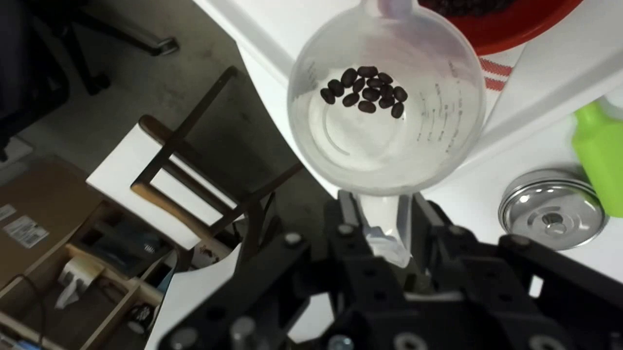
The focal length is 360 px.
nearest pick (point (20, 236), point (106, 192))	Point (106, 192)
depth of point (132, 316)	1.596 metres
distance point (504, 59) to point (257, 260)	0.331 metres
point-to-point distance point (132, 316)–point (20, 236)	0.605 metres
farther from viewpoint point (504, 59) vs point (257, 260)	Point (504, 59)
